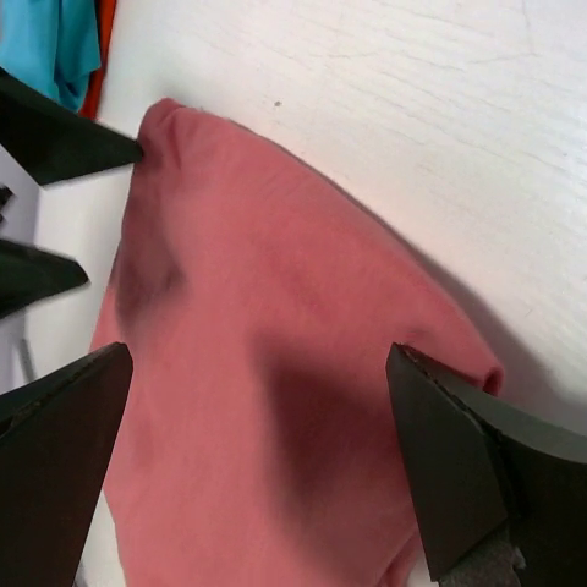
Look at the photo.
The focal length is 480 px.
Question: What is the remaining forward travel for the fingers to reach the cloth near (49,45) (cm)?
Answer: 33.1

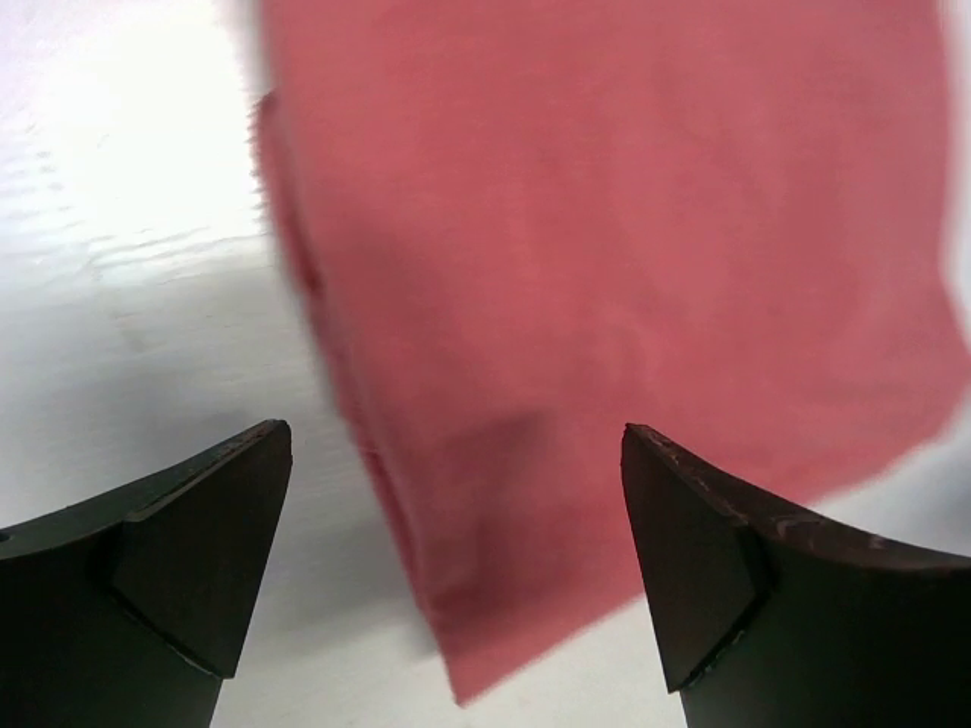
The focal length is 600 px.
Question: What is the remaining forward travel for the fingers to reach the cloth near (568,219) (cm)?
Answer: 7.6

